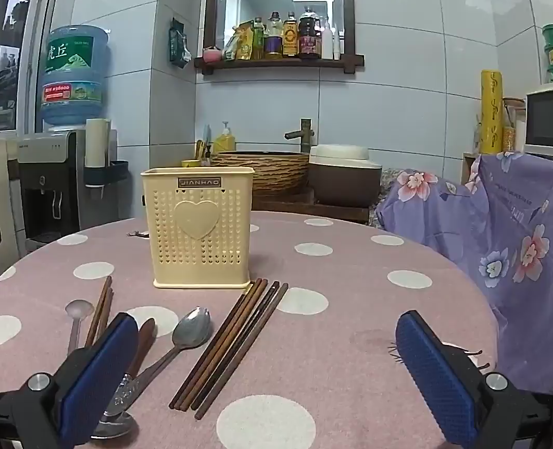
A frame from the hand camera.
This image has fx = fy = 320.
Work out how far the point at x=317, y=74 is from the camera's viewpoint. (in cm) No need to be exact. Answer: Around 133 cm.
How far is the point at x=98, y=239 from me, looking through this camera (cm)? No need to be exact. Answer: Maybe 59 cm.
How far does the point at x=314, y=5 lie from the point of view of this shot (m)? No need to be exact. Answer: Approximately 1.25 m.
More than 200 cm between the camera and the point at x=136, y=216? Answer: No
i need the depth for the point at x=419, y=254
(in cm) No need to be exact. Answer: 57 cm, roughly.
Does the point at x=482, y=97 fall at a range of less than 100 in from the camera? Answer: Yes
